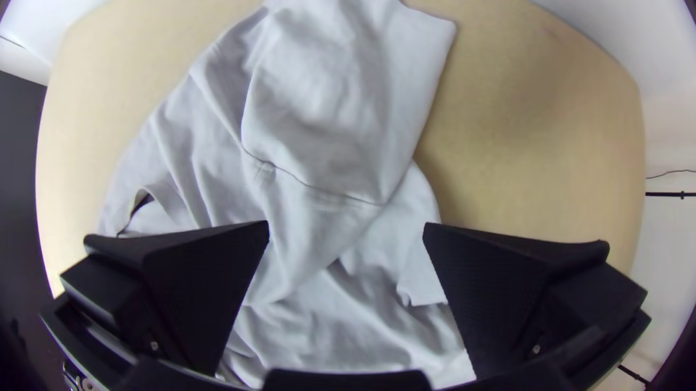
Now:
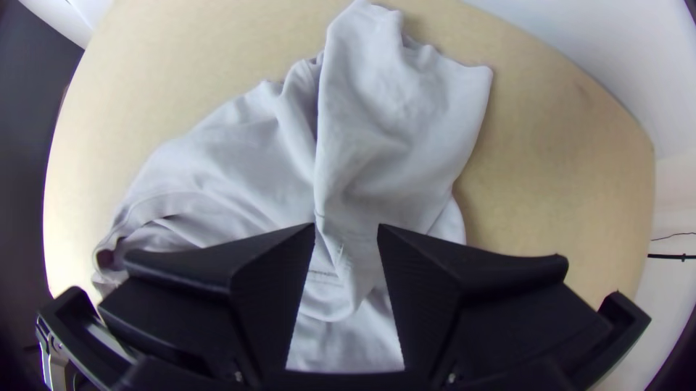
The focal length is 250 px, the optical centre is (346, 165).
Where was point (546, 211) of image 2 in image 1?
[527, 167]
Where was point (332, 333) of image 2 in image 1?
[319, 325]
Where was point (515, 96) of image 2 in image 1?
[476, 47]
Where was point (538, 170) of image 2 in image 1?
[512, 124]
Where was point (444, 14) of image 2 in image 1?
out of view
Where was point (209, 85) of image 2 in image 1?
[155, 94]
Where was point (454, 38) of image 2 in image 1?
out of view
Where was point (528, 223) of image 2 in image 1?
[509, 182]
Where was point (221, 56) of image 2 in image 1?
[162, 62]
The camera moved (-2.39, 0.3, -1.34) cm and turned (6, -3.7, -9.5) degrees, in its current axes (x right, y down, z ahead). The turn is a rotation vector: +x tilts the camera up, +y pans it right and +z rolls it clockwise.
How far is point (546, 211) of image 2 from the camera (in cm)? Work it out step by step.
Same point in image 1: (527, 167)
Lens distortion: too large to triangulate
Estimated depth ≈ 18.8 cm
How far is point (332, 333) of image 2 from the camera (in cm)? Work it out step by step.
Same point in image 1: (319, 325)
Lens distortion: too large to triangulate
Estimated depth ≈ 18.0 cm
